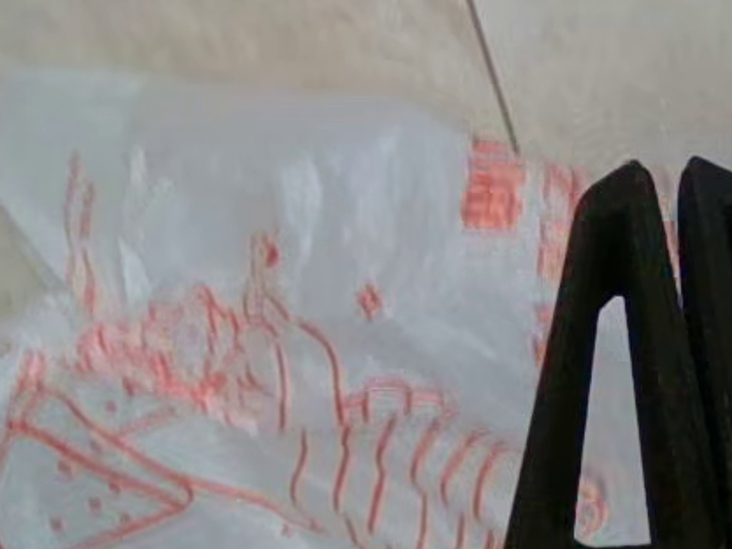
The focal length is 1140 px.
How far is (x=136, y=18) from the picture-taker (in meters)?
0.59

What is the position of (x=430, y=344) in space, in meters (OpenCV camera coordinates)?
(0.023, 0.024, 0.400)

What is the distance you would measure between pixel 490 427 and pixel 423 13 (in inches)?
9.00

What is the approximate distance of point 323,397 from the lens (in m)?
0.44

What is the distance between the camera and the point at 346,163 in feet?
1.37

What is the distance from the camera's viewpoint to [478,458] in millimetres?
442

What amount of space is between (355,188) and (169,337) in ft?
0.34

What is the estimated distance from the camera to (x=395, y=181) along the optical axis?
40.9 cm

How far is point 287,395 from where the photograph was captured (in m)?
0.44

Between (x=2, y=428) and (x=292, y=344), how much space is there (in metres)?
0.13

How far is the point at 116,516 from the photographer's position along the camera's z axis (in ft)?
1.58

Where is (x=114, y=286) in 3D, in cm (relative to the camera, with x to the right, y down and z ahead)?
(-9.7, 0.5, 48.4)

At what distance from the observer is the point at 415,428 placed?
43.7cm

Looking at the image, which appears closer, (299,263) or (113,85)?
(299,263)

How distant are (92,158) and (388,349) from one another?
191 mm

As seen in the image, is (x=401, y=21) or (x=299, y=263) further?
(x=401, y=21)

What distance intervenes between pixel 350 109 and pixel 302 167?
0.090 ft

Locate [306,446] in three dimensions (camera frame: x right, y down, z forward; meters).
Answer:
(-0.021, 0.067, 0.459)

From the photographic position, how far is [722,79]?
20.41 inches

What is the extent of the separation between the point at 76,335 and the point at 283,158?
0.401ft
